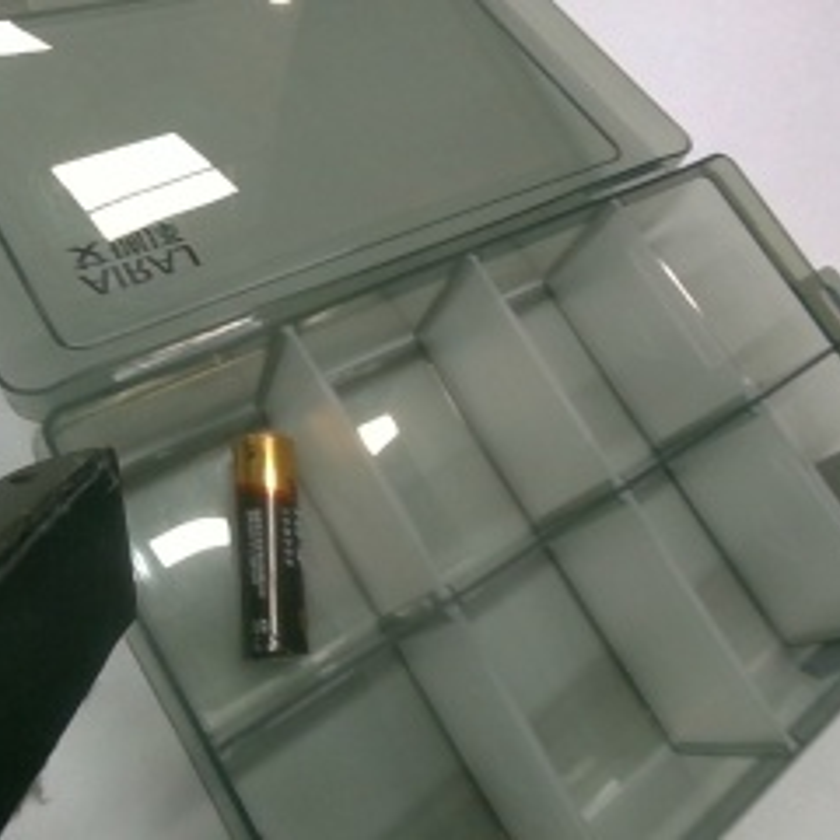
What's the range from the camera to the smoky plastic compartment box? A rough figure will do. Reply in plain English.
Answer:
It's roughly 213 mm from the lens.
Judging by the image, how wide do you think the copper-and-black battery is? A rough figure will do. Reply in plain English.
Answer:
Looks like 13 mm.
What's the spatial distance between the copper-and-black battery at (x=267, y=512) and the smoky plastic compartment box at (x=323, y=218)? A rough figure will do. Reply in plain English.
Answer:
Just about 91 mm.
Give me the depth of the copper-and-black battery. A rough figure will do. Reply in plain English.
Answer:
That's 164 mm.
